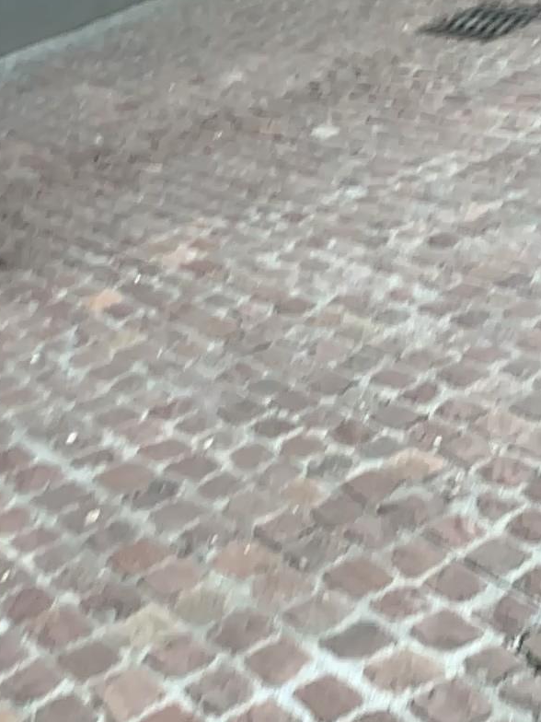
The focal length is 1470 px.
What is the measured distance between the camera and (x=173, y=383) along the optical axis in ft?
10.9

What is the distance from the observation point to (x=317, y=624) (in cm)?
239

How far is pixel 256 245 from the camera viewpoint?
405cm

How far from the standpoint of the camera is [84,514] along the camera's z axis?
2824 mm

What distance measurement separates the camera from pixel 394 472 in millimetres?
2803

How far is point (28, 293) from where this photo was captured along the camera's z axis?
3990 millimetres

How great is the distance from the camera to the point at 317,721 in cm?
217

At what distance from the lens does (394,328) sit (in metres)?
3.40
